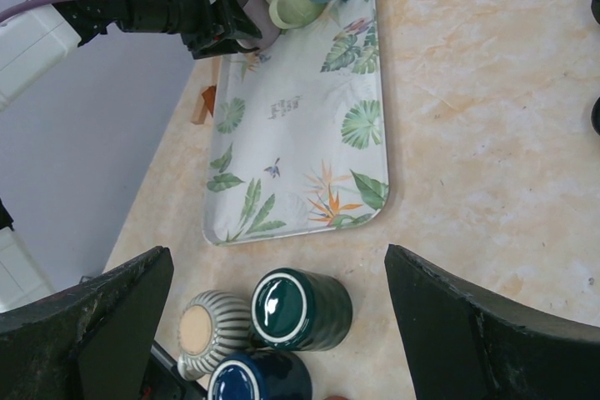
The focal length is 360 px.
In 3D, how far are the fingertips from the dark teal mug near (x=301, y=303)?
about 22.2 cm
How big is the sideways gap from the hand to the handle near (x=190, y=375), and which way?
left: 11.8 cm
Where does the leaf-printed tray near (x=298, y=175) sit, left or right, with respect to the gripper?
right
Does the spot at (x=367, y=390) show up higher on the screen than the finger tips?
no
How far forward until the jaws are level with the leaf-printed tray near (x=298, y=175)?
about 27.8 cm
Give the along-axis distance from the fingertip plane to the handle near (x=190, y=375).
about 4.5 cm
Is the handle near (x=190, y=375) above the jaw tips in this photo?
no
